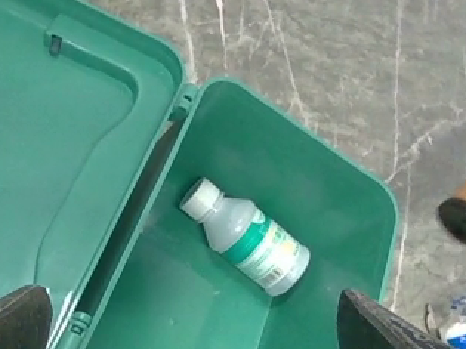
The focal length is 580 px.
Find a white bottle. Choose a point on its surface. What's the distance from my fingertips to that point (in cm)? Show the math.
Where the fingertips would meet: at (219, 305), depth: about 14.9 cm
White bottle: at (243, 235), depth: about 41.3 cm
Forward = object depth - fingertip depth = 41.3 - 14.9 = 26.4 cm
Right of the fingertips: about 1.9 cm
Down from the fingertips: about -1.6 cm
Distance = sqrt(forward^2 + right^2 + down^2) = sqrt(26.4^2 + 1.9^2 + (-1.6)^2) = 26.5 cm
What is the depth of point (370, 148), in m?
0.578
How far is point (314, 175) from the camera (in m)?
0.391
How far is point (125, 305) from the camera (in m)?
0.396
